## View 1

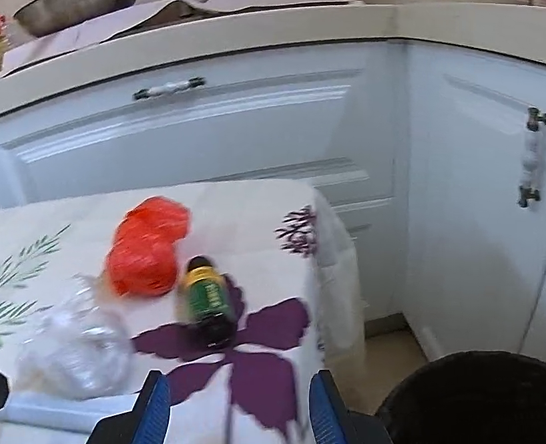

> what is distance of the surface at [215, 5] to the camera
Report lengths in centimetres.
About 64.1 cm.
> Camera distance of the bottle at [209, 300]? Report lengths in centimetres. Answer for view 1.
About 21.0 cm.
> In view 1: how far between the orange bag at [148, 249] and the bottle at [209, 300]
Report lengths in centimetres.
About 5.7 cm.
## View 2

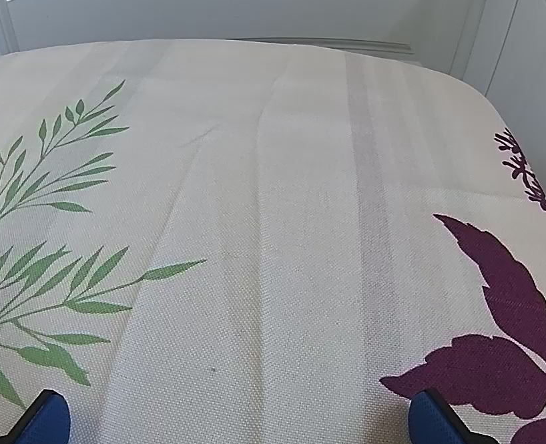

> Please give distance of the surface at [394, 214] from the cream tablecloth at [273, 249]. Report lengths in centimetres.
About 5.3 cm.
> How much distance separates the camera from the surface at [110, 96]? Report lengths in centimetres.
About 21.8 cm.
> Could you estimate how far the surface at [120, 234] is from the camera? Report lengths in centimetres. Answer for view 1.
About 25.2 cm.
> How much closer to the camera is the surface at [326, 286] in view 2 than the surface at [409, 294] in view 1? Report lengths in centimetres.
75.0 cm.
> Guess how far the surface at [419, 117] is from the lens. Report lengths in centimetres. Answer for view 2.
About 22.0 cm.
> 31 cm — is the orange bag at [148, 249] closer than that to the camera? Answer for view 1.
Yep.
